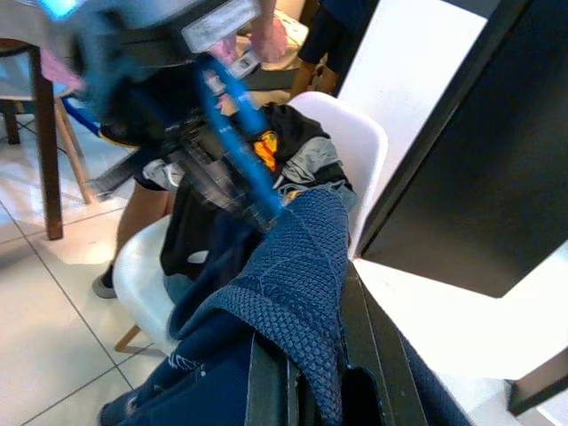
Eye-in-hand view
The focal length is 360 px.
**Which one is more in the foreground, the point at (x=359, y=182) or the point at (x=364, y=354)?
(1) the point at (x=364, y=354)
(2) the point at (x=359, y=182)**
(1)

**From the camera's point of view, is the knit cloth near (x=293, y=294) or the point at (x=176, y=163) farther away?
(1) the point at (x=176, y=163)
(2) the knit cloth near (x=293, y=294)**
(1)

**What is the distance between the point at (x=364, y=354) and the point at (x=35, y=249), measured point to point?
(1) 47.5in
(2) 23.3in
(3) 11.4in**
(1)

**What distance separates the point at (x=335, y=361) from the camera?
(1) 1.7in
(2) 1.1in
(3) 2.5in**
(3)

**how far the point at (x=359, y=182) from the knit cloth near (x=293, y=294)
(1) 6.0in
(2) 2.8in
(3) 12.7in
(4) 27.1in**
(4)

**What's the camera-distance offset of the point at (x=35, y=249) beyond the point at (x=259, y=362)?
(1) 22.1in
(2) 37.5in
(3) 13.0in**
(2)

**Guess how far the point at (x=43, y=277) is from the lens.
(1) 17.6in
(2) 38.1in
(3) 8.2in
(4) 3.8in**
(2)

